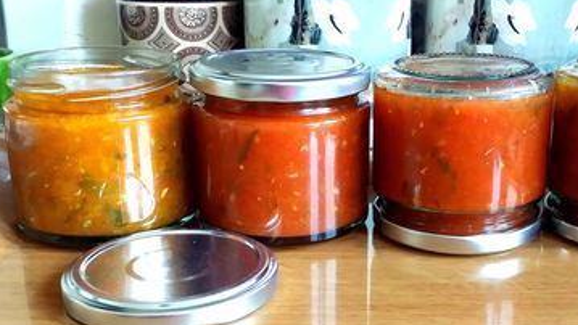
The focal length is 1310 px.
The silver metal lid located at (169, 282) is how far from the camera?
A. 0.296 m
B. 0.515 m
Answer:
B
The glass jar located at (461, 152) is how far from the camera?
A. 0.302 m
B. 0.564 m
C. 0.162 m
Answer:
B
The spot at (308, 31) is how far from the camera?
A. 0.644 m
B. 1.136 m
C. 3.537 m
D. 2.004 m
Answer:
A
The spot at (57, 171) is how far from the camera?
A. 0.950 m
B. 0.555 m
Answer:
B
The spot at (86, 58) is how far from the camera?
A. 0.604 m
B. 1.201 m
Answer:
A
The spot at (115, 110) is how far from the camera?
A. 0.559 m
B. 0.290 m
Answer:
A
